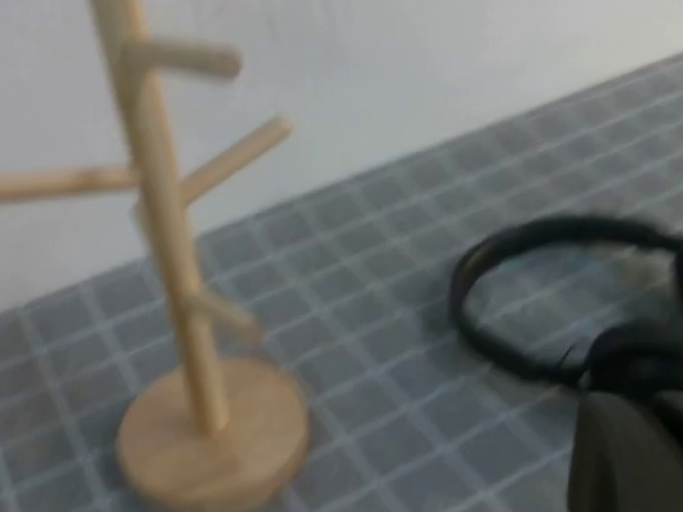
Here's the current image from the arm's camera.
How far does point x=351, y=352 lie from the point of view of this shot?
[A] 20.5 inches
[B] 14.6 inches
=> [A]
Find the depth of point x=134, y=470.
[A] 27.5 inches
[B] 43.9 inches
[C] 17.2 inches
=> [C]
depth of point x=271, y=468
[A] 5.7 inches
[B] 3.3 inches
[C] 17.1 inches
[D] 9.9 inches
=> [C]
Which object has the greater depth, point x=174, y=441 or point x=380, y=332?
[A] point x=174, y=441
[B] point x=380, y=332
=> [B]
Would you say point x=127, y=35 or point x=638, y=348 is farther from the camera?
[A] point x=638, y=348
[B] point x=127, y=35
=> [A]
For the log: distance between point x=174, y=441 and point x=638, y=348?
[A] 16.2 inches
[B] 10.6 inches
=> [B]
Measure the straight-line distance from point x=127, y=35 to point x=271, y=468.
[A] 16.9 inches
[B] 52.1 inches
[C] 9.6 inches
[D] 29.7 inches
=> [C]
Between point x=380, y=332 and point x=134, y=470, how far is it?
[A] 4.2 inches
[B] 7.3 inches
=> [B]
